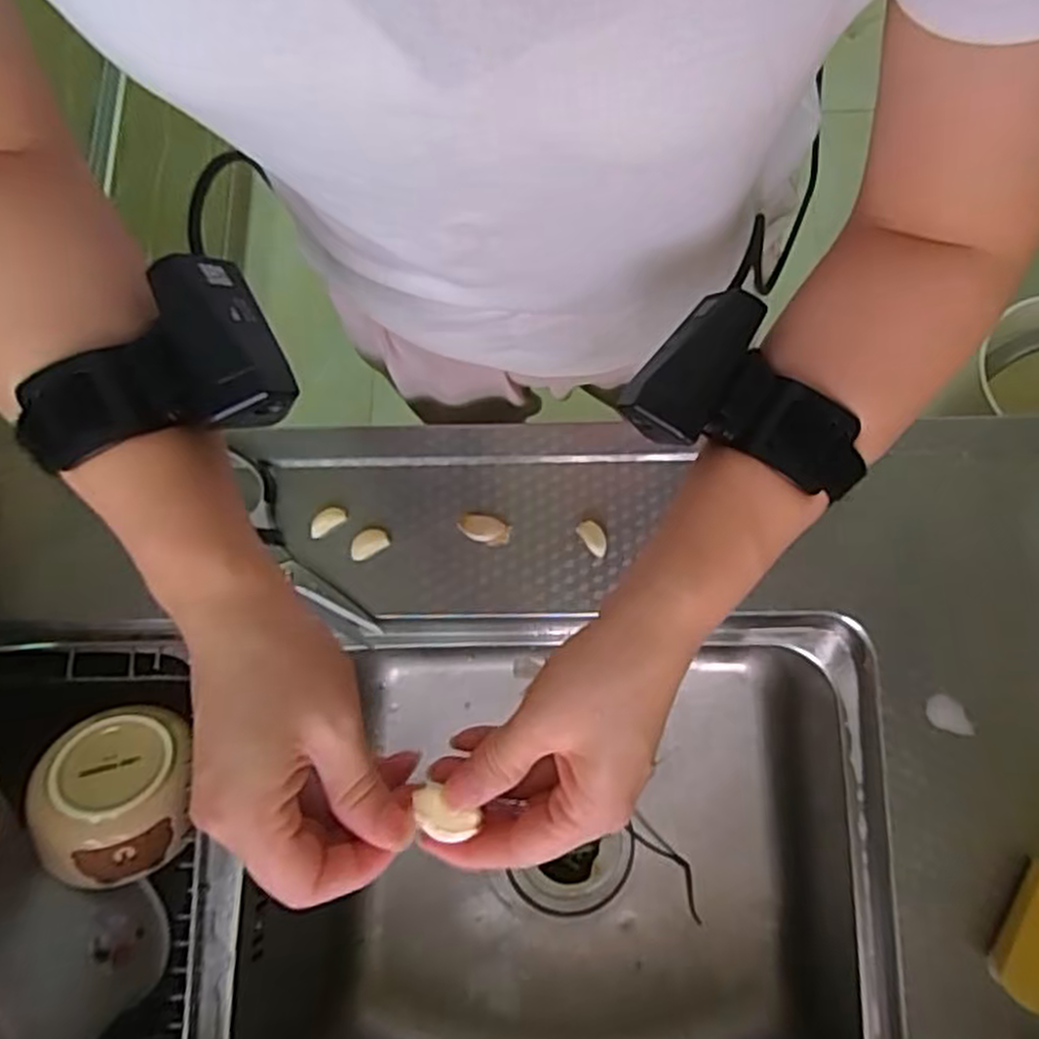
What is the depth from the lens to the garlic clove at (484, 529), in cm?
51.4
